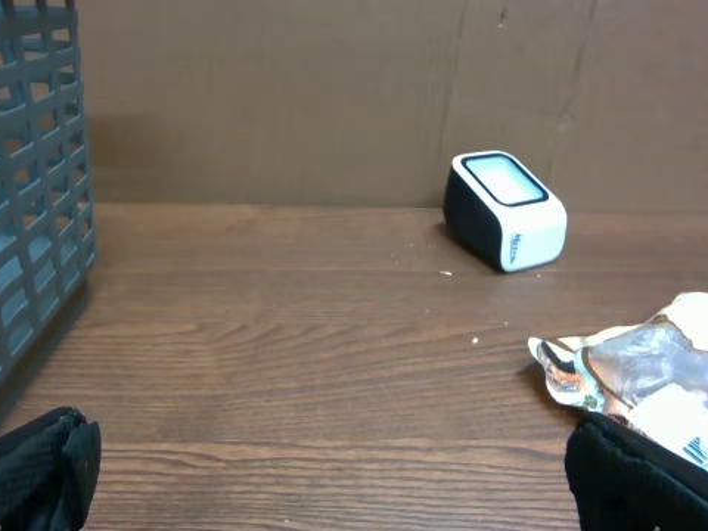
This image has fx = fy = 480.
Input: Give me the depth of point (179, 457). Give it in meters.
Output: 0.280
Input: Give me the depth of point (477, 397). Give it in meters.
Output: 0.346
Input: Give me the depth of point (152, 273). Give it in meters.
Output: 0.457
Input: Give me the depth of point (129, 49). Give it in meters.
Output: 0.530
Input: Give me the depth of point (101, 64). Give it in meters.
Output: 0.536
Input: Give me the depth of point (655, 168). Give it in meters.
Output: 0.647
